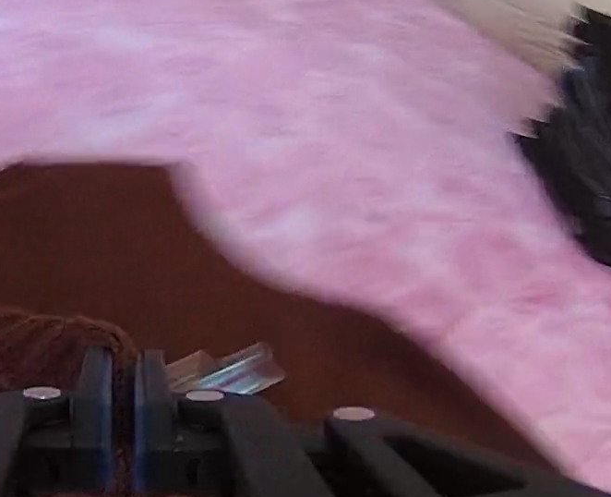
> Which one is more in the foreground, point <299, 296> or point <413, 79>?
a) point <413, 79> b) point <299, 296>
b) point <299, 296>
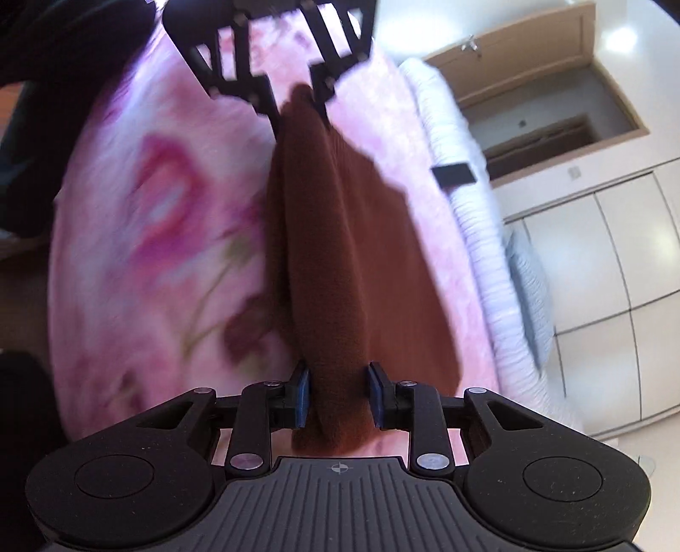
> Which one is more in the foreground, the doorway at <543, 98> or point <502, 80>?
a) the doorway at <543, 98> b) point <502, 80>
b) point <502, 80>
